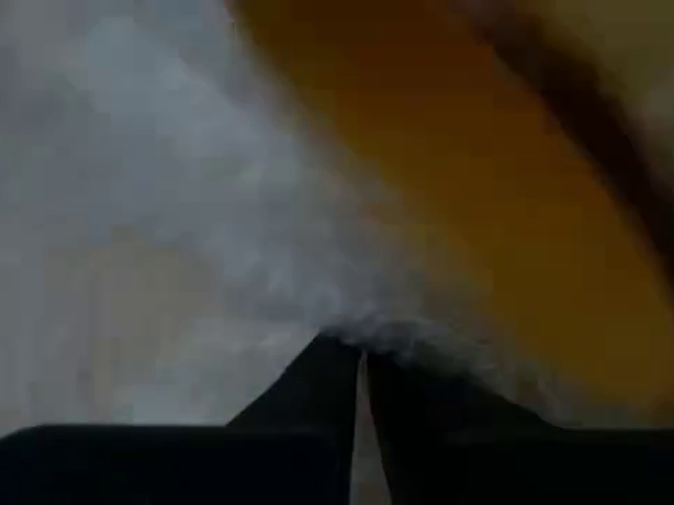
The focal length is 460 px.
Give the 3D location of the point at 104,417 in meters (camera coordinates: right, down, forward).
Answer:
(-0.072, 0.051, 0.137)

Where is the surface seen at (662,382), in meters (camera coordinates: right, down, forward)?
(0.065, 0.026, 0.093)

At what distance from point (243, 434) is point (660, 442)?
31 mm

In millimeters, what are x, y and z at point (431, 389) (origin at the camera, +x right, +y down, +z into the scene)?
(14, 20, 68)

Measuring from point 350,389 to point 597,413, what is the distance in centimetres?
5.6

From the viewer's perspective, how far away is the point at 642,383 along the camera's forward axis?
94 millimetres

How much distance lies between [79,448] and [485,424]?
0.153ft

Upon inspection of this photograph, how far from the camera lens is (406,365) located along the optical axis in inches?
3.05

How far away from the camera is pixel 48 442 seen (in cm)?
3.3

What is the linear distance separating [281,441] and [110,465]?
13 millimetres

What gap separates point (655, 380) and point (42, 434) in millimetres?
106

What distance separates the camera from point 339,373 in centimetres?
7.3

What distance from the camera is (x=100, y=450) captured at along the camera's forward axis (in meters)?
0.033

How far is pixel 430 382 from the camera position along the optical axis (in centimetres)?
7.0

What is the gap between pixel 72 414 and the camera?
141mm

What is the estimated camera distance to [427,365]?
79 mm

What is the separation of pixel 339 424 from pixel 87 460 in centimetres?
3.2

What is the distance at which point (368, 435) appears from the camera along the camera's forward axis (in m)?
0.096
